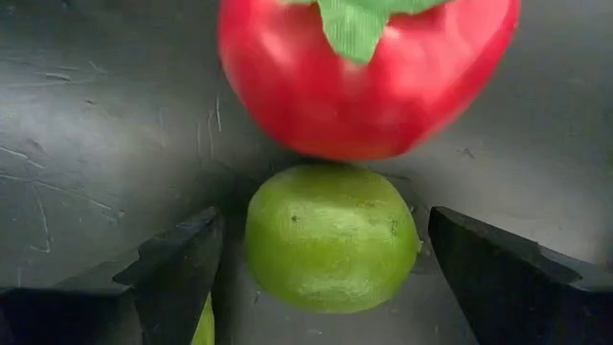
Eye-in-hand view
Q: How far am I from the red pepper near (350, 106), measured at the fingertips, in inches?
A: Something like 2.2 in.
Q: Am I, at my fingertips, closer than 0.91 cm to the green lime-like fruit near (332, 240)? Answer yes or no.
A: no
